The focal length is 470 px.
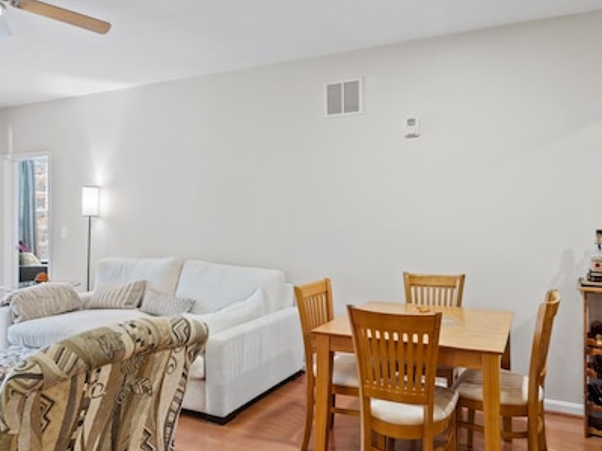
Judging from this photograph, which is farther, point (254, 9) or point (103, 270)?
point (103, 270)

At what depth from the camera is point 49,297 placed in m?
4.33

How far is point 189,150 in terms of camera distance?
488 centimetres

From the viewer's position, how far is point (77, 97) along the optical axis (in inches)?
222

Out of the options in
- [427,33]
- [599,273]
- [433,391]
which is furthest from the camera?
[427,33]

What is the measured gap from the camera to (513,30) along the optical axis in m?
3.33

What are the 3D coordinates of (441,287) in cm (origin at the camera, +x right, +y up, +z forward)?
(100, -44, 330)

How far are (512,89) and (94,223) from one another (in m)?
4.54

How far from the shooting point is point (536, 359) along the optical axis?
6.97 ft

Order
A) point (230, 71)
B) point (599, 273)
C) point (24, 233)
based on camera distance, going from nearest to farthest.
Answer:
1. point (599, 273)
2. point (230, 71)
3. point (24, 233)

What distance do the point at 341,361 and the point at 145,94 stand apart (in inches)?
146

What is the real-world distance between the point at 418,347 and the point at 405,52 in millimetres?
2592

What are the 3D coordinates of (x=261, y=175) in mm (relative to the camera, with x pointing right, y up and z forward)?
(-352, 462, 4434)

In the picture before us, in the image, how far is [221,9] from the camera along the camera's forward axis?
128 inches

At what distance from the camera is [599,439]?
2.81 m

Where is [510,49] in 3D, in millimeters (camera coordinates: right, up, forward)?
(1522, 1276, 3347)

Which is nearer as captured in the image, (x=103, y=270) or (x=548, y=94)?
(x=548, y=94)

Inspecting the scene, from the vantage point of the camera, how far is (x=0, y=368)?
307cm

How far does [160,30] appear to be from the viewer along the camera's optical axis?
3.64m

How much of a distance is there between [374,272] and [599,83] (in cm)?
209

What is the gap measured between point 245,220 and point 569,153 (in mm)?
2783

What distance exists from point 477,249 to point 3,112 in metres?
6.03

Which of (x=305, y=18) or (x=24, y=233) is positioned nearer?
(x=305, y=18)
